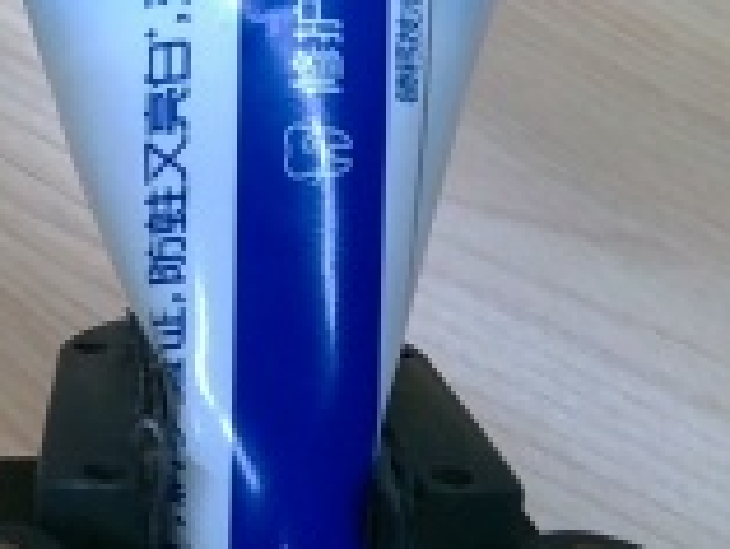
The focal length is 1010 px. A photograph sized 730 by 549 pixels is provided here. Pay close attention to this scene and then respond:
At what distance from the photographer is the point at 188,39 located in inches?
3.18

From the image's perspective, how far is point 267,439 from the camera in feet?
0.272

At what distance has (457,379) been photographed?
0.626 feet

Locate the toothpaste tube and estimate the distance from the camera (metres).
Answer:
[262,165], 0.082 metres

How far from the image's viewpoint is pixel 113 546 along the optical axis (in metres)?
0.074

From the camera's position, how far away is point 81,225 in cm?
19.1

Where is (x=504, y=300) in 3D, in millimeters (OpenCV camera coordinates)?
(24, 5, 196)

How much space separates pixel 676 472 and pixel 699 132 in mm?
65

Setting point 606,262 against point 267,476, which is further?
point 606,262

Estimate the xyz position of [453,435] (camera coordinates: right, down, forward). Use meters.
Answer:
(0.007, 0.014, 0.088)

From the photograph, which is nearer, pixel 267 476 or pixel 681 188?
pixel 267 476

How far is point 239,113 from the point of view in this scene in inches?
3.20

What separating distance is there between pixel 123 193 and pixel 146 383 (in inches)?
0.68

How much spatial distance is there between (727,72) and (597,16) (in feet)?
0.087

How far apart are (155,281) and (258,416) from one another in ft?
0.046

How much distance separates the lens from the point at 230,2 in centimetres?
8.1

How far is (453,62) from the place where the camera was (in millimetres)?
89
